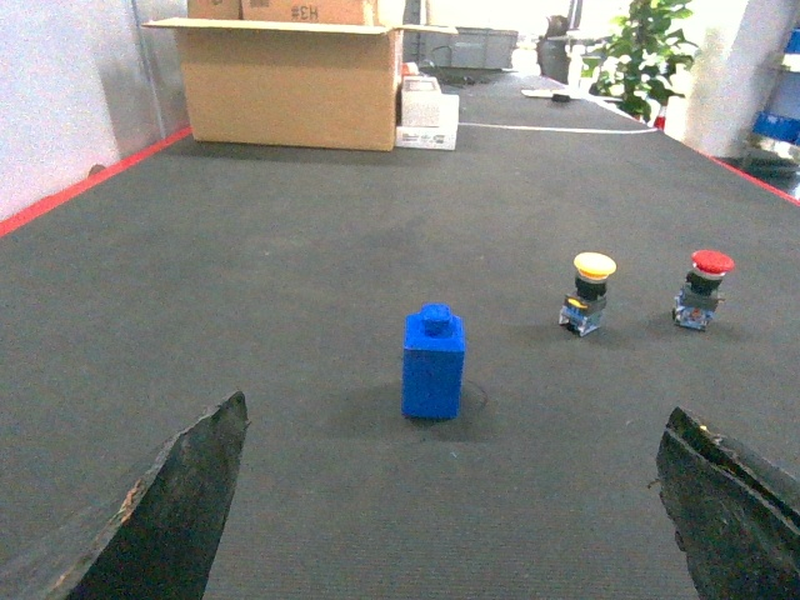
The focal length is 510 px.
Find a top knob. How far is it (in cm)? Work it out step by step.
Pixel: (434, 314)
Edges: (436, 304), (436, 335)
Span in the image = 335 - 304 = 31 px
Actual span ≈ 2.4 cm
Depth = focal length * actual span / span in the image = 510 * 2.4 / 31 = 39.5 cm
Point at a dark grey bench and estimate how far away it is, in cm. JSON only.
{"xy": [250, 275], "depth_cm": 62.6}
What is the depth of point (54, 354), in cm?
47.5
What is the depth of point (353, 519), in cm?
33.4
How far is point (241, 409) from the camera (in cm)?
10.3
